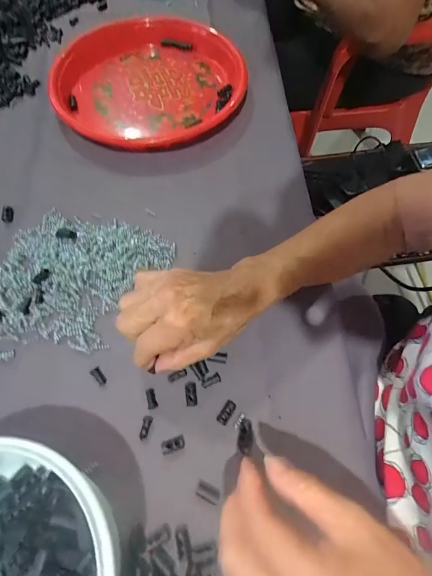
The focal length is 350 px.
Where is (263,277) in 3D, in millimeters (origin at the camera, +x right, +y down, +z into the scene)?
(39, -9, 292)

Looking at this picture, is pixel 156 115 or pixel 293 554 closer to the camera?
pixel 293 554

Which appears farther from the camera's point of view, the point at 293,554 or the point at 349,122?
the point at 349,122

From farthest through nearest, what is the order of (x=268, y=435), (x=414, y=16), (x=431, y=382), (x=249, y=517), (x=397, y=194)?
(x=414, y=16) → (x=397, y=194) → (x=268, y=435) → (x=431, y=382) → (x=249, y=517)

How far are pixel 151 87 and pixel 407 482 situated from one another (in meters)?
0.540

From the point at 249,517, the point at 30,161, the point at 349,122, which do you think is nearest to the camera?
the point at 249,517

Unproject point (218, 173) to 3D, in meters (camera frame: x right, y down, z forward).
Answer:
(0.003, -0.138, 0.426)

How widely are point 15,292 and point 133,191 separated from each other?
172mm

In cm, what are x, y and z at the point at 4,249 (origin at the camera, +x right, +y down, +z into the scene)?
(-22.4, -4.1, 37.3)

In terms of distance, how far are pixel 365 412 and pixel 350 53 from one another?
1.723 ft

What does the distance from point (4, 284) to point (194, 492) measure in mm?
262

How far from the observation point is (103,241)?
1.207ft

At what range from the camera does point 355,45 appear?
535 millimetres

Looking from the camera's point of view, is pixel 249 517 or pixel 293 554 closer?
pixel 293 554

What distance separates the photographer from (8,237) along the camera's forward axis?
378 millimetres

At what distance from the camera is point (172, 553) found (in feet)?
0.846

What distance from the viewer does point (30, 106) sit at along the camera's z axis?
0.467 metres

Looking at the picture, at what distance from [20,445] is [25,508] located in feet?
0.212

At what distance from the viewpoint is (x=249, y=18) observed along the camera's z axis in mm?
607

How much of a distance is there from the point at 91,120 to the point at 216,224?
0.213 m

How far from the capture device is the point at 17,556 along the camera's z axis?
0.227 meters

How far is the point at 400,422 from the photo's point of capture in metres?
0.326

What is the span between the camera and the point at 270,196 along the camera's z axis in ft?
1.289
